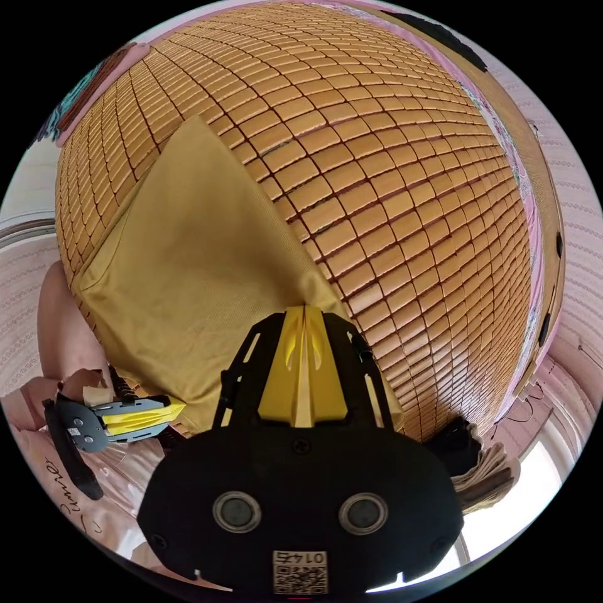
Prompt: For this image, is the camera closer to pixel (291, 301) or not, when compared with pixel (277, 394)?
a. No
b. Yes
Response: a.

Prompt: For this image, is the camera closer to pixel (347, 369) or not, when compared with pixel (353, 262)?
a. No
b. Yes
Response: b.

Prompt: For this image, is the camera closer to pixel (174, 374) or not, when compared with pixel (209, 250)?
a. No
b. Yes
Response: a.

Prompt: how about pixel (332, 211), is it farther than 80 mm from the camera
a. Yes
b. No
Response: a.

